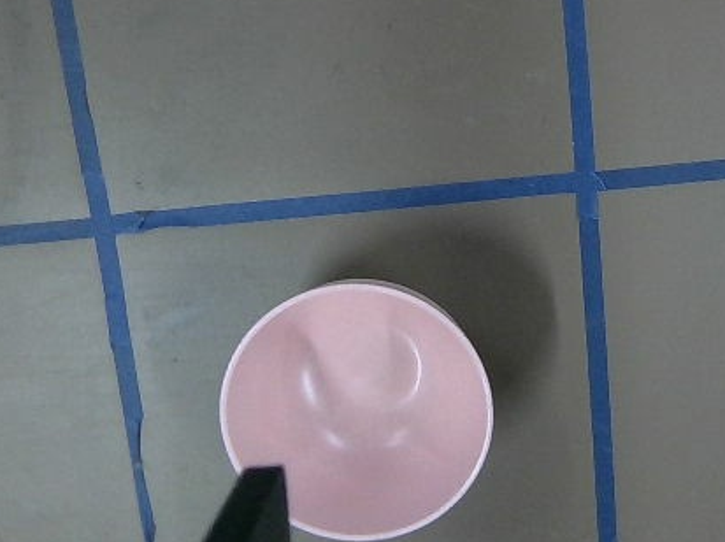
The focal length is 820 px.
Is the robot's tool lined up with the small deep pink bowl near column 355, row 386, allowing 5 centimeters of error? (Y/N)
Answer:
N
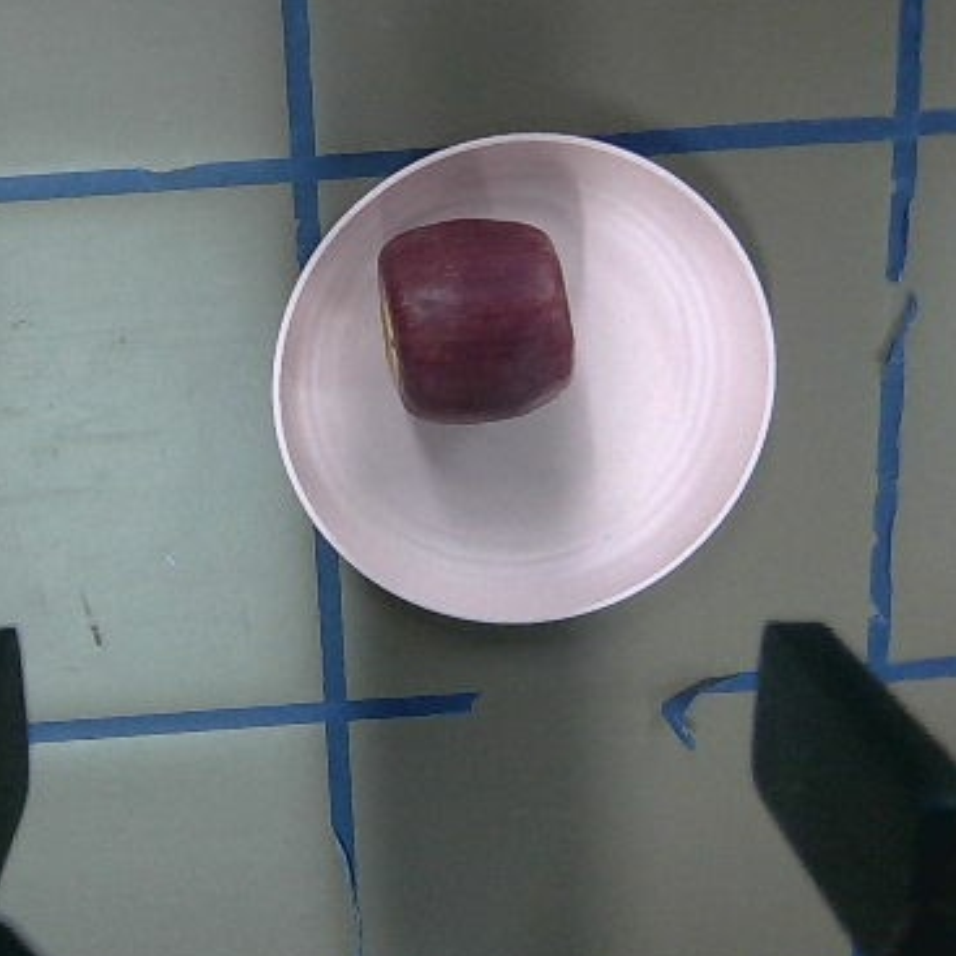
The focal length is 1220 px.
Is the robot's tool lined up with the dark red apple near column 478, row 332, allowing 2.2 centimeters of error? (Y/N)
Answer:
N
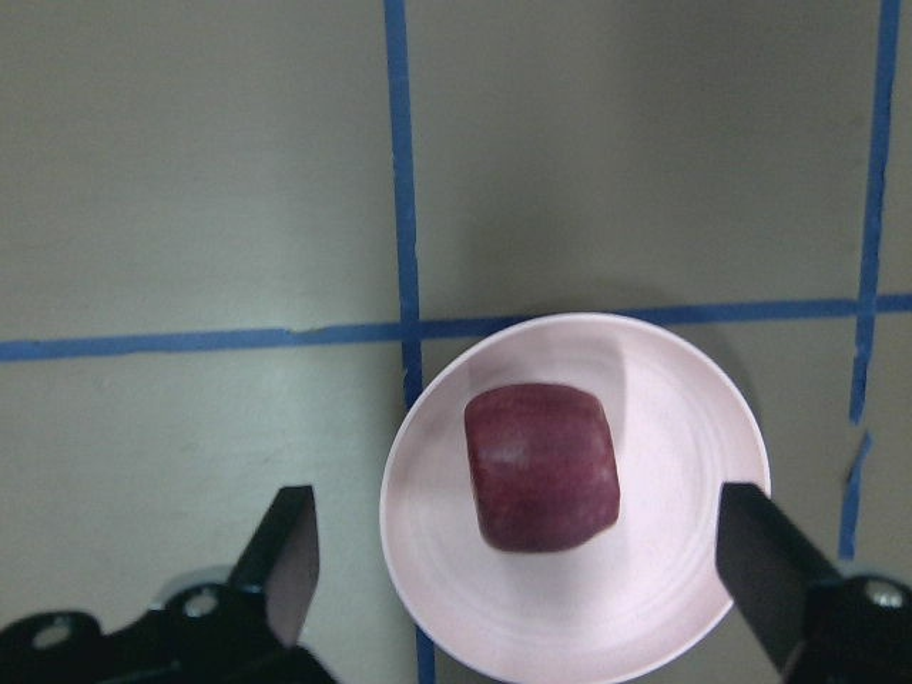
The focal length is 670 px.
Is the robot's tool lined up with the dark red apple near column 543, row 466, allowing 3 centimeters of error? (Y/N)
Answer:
N
